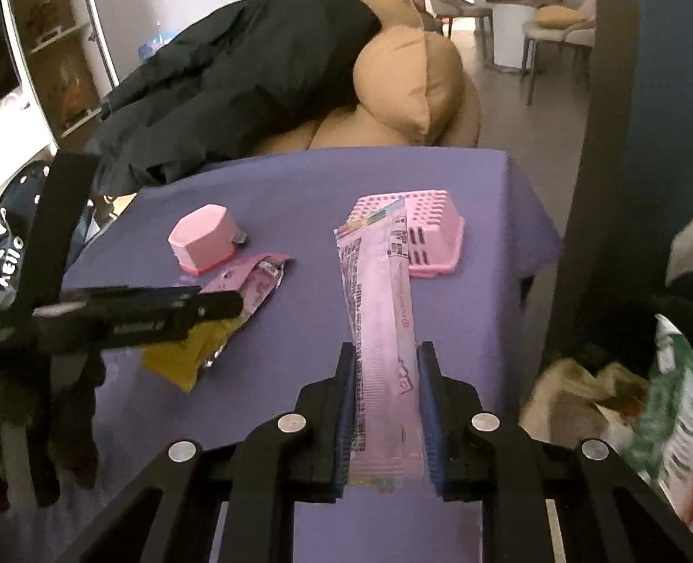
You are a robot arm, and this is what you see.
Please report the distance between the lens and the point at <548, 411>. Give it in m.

It's roughly 0.162 metres from the lens.

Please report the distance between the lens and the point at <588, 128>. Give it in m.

It's roughly 0.573 metres from the lens.

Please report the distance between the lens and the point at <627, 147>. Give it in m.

It's roughly 0.231 metres from the lens.

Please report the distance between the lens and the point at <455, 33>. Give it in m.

It's roughly 3.025 metres from the lens.

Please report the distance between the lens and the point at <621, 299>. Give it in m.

It's roughly 0.341 metres from the lens.

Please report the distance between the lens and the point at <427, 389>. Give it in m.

It's roughly 0.096 metres from the lens.

